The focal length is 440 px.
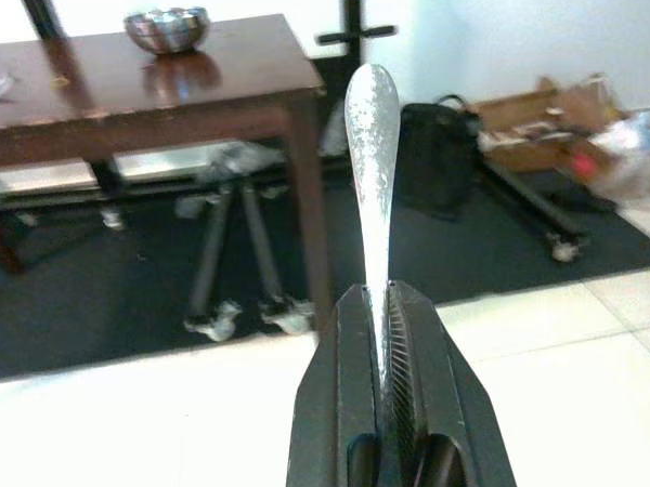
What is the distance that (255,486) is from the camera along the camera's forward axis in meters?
0.80

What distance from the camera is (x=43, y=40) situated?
1.02 meters

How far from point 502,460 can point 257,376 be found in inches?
38.57

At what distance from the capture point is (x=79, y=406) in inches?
37.93

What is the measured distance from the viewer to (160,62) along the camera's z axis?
0.78 meters

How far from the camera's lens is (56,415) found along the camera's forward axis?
0.95 m

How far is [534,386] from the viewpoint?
0.91 metres

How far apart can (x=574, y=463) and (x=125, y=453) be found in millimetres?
852

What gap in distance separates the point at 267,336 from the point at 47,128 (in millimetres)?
671

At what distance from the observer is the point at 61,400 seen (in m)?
0.98

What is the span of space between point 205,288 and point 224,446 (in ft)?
1.17

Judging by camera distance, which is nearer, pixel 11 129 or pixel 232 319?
pixel 11 129

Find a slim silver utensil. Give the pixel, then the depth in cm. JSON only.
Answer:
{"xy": [372, 149], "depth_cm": 11.4}

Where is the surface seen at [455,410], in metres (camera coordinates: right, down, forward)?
(0.020, 0.026, 0.068)

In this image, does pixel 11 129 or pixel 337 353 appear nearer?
pixel 337 353

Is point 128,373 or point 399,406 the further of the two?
point 128,373

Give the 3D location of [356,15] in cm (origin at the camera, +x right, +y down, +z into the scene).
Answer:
(9.3, -66.0, 125.6)

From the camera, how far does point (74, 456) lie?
2.861 ft
